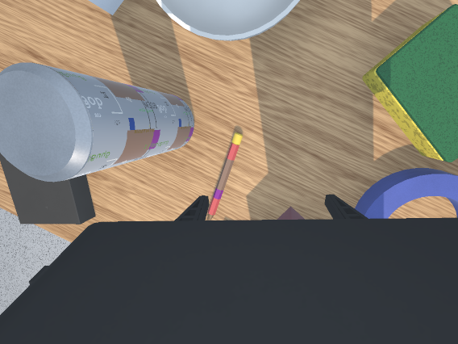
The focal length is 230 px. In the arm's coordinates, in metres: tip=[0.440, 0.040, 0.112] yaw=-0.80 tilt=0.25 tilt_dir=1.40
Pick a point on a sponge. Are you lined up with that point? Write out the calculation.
Sponge: pixel (443, 87)
Where the gripper would land: (274, 159)
Gap right in the picture ≈ 0.117 m
Gap up in the picture ≈ 0.057 m
Picture right, in the arm's axes = (cos(yaw), sin(yaw)) = (cos(-0.80), sin(-0.80)) = (0.697, -0.717)
Picture up, in the arm's axes = (-sin(yaw), cos(yaw)) = (0.717, 0.697)
Move = gap right * picture right + gap up * picture up = 0.117 * (0.697, -0.717) + 0.057 * (0.717, 0.697) = (0.122, -0.044) m
Target = tip + move = (0.440, 0.040) + (0.122, -0.044) = (0.562, -0.004) m
Distance to move = sqrt(0.122^2 + (-0.044)^2) = 0.130 m
Lined up (within 0.02 m)? 0.130 >= 0.02, so no
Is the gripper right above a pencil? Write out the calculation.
Pencil: pixel (224, 174)
Where the gripper would land: (274, 159)
Gap right in the picture ≈ -0.049 m
Gap up in the picture ≈ -0.016 m
Picture right, in the arm's axes = (cos(yaw), sin(yaw)) = (cos(-0.80), sin(-0.80)) = (0.697, -0.717)
Picture up, in the arm's axes = (-sin(yaw), cos(yaw)) = (0.717, 0.697)
Move = gap right * picture right + gap up * picture up = -0.049 * (0.697, -0.717) + (-0.016) * (0.717, 0.697) = (-0.046, 0.024) m
Target = tip + move = (0.440, 0.040) + (-0.046, 0.024) = (0.394, 0.064) m
Distance to move = sqrt((-0.046)^2 + 0.024^2) = 0.052 m
Lined up (within 0.02 m)? 0.052 >= 0.02, so no
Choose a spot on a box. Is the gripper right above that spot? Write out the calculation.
Box: pixel (48, 198)
Where the gripper would land: (274, 159)
Gap right in the picture ≈ -0.237 m
Gap up in the picture ≈ -0.042 m
Picture right, in the arm's axes = (cos(yaw), sin(yaw)) = (cos(-0.80), sin(-0.80)) = (0.697, -0.717)
Picture up, in the arm's axes = (-sin(yaw), cos(yaw)) = (0.717, 0.697)
Move = gap right * picture right + gap up * picture up = -0.237 * (0.697, -0.717) + (-0.042) * (0.717, 0.697) = (-0.195, 0.141) m
Target = tip + move = (0.440, 0.040) + (-0.195, 0.141) = (0.245, 0.181) m
Distance to move = sqrt((-0.195)^2 + 0.141^2) = 0.241 m
Lined up (within 0.02 m)? 0.241 >= 0.02, so no
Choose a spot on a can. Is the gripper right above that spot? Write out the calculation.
Can: pixel (80, 121)
Where the gripper would land: (274, 159)
Gap right in the picture ≈ -0.080 m
Gap up in the picture ≈ 0.037 m
Picture right, in the arm's axes = (cos(yaw), sin(yaw)) = (cos(-0.80), sin(-0.80)) = (0.697, -0.717)
Picture up, in the arm's axes = (-sin(yaw), cos(yaw)) = (0.717, 0.697)
Move = gap right * picture right + gap up * picture up = -0.080 * (0.697, -0.717) + 0.037 * (0.717, 0.697) = (-0.029, 0.083) m
Target = tip + move = (0.440, 0.040) + (-0.029, 0.083) = (0.411, 0.123) m
Distance to move = sqrt((-0.029)^2 + 0.083^2) = 0.088 m
Lined up (within 0.02 m)? 0.088 >= 0.02, so no
